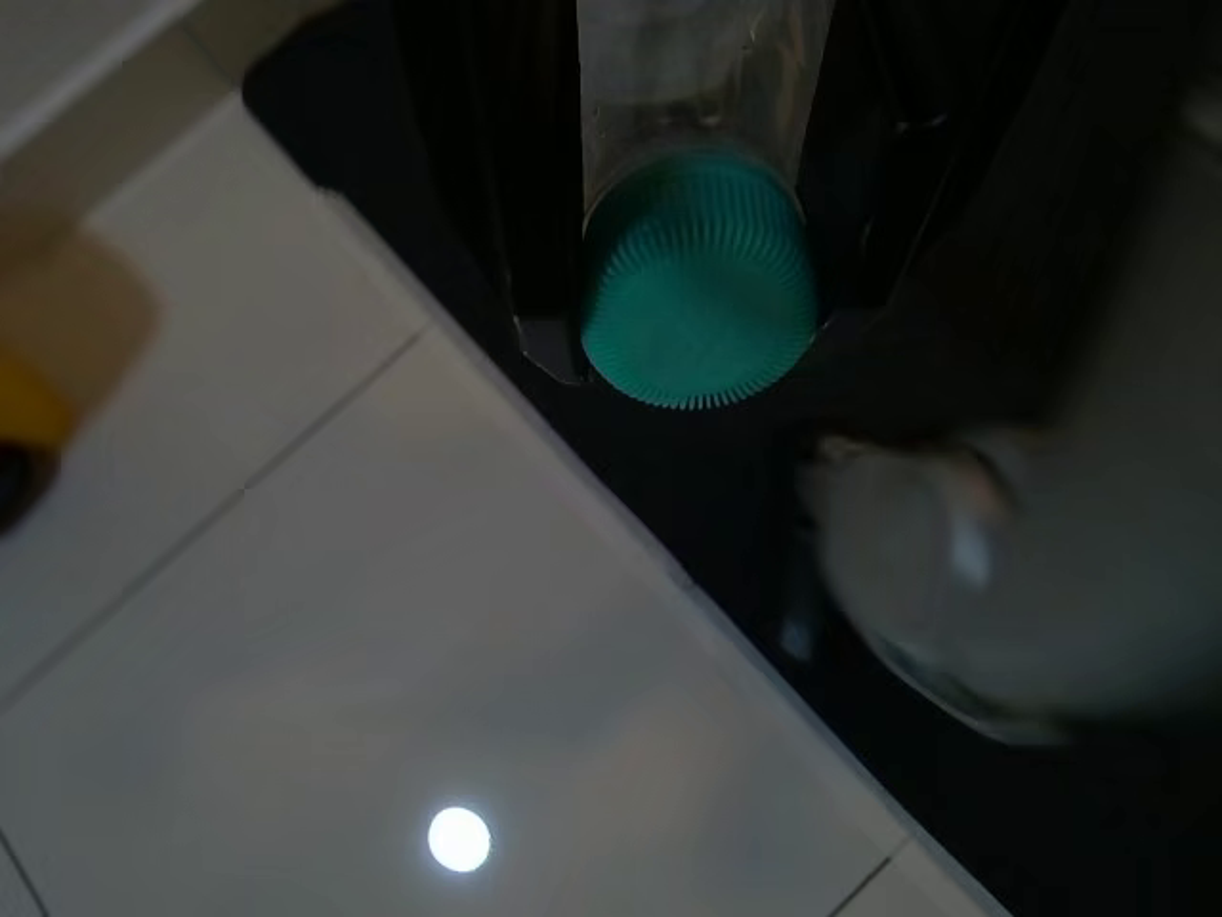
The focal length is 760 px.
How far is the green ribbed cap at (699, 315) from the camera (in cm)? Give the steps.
True size ≈ 2.9 cm
Edges: (699, 153), (699, 405)
Size in pixels = 405 − 153 = 252 px
Depth = focal length × true size ÷ size in pixels = 760 × 2.9 ÷ 252 = 8.7 cm
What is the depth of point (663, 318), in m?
0.084
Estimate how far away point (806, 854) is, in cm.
49.3
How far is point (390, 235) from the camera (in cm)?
67.5
